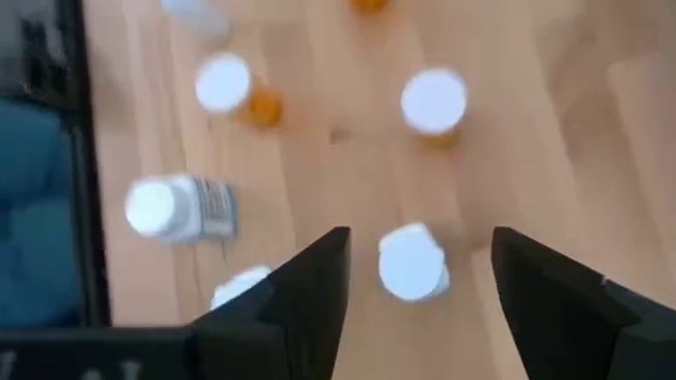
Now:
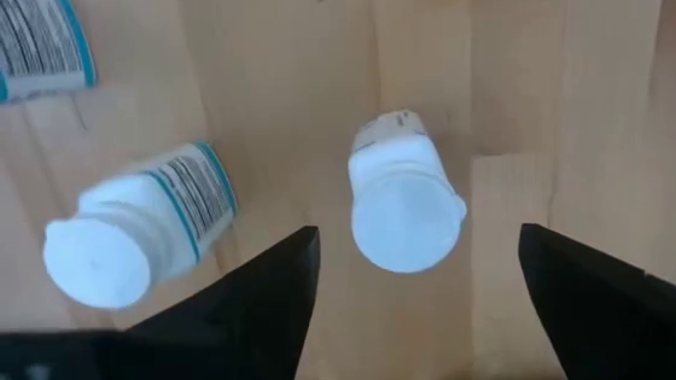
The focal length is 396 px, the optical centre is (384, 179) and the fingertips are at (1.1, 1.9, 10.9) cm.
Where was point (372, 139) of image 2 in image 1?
[393, 233]
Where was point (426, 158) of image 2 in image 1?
[420, 232]
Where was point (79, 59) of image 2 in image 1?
[231, 219]
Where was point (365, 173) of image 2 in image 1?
[387, 244]
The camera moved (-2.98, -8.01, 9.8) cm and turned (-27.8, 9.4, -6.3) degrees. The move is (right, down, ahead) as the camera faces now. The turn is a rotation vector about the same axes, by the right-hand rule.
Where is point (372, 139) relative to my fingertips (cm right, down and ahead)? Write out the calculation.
In image 1: (393, 233)
Lens distortion: small
Corrected for the turn = (393, 233) rotated by (27.8, -9.4, 6.3) degrees = (330, 31)
Shift in y = 31 - 139 = -108 px
Pixels from centre = 31 - 179 = -148 px
Depth = (focal length * move down - pixels from centre * move ahead) / shift = (396 * (-8.01) - (-148) * 9.8) / (-108) = (-3171.96 - (-1450.4)) / (-108) = -1721.56 / (-108) = 15.9 cm
Right of the camera = (x - centre x) * depth / focal length = (372 - 384) * 15.9 / 396 = -0.5 cm
Down from the camera = (y - centre y) * depth / focal length = (139 - 179) * 15.9 / 396 = -1.6 cm
From the fingertips = (right, down, depth) - fingertips = (-0.5, -1.6, 15.9) - (1.1, 1.9, 10.9) = (-1.6, -3.5, 5.0) cm
Would the fingertips close on that exact spot? no
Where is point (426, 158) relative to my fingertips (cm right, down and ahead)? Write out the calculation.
In image 1: (420, 232)
Lens distortion: small
Corrected for the turn = (420, 232) rotated by (27.8, -9.4, 6.3) degrees = (359, 34)
Shift in y = 34 - 158 = -124 px
Pixels from centre = 34 - 179 = -145 px
Depth = (focal length * move down - pixels from centre * move ahead) / shift = (396 * (-8.01) - (-145) * 9.8) / (-124) = (-3171.96 - (-1421)) / (-124) = -1750.96 / (-124) = 14.1 cm
Right of the camera = (x - centre x) * depth / focal length = (426 - 384) * 14.1 / 396 = 1.5 cm
Down from the camera = (y - centre y) * depth / focal length = (158 - 179) * 14.1 / 396 = -0.7 cm
From the fingertips = (right, down, depth) - fingertips = (1.5, -0.7, 14.1) - (1.1, 1.9, 10.9) = (0.4, -2.6, 3.2) cm
Would the fingertips close on that exact spot? no
